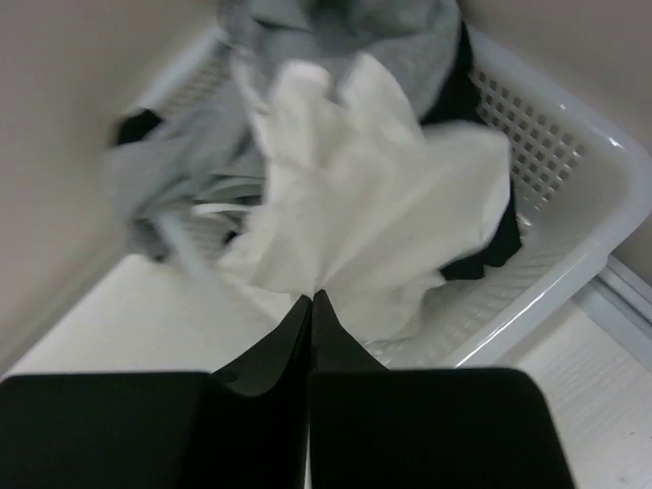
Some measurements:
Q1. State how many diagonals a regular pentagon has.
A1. Five diagonals

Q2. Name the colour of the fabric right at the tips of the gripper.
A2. The fabric at the gripper tips is white.

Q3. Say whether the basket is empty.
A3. No, it holds fabric.

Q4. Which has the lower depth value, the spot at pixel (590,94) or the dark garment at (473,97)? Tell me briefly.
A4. That's the spot at pixel (590,94).

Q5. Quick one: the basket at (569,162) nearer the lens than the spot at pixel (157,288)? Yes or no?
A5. yes

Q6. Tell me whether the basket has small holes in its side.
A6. Yes, it does.

